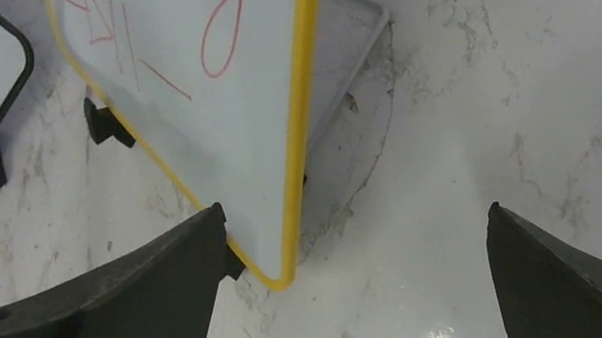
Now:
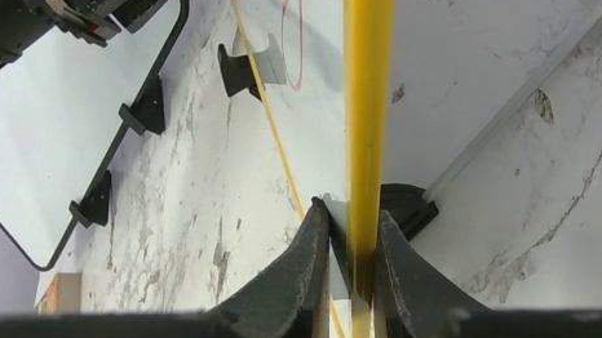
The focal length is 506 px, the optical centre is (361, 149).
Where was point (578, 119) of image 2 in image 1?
[372, 107]
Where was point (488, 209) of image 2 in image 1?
[324, 177]
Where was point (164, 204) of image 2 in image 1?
[14, 252]
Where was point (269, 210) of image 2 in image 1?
[141, 226]
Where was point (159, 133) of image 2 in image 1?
[0, 186]
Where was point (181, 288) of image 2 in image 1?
hidden
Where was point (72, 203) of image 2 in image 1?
out of view
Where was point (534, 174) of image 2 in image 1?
[350, 147]
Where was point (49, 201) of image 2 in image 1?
out of view
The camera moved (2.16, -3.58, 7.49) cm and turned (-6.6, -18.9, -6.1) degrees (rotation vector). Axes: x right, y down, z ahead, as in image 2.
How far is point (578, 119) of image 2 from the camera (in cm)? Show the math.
Match in image 1: (372, 107)
Lens distortion: small
With the camera's turn undone = (372, 107) rotated by (6.6, 18.9, 6.1) degrees = (556, 53)
Parallax in y = 53 - 119 = -66 px
Pixels from centre = 53 - 149 = -96 px
Depth = (focal length * move down - pixels from centre * move ahead) / parallax = (506 * (-3.58) - (-96) * 7.49) / (-66) = (-1811.48 - (-719.04)) / (-66) = -1092.44 / (-66) = 16.6 cm
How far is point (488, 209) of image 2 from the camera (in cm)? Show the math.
Match in image 1: (324, 177)
Lens distortion: small
With the camera's turn undone = (324, 177) rotated by (6.6, 18.9, 6.1) degrees = (494, 123)
Parallax in y = 123 - 209 = -86 px
Pixels from centre = 123 - 149 = -26 px
Depth = (focal length * move down - pixels from centre * move ahead) / parallax = (506 * (-3.58) - (-26) * 7.49) / (-86) = (-1811.48 - (-194.74)) / (-86) = -1616.74 / (-86) = 18.8 cm
